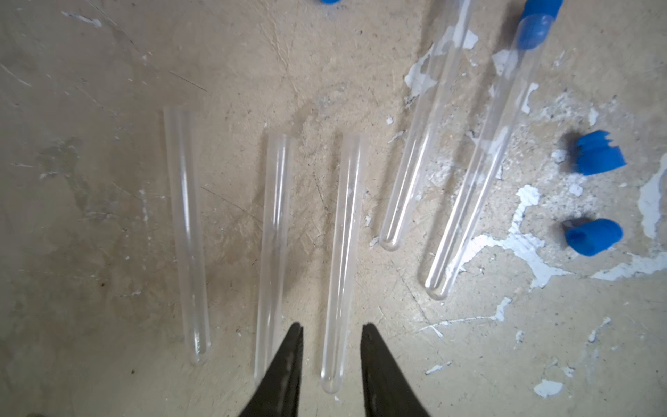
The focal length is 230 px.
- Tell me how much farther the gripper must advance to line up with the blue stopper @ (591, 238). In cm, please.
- 4.5 centimetres.
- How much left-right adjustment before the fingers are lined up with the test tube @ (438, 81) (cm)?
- Roughly 6.1 centimetres right for the test tube @ (438, 81).
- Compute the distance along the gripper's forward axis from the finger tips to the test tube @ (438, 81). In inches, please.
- Approximately 3.5 inches.
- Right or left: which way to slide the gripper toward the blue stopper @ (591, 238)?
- Right, no doubt.
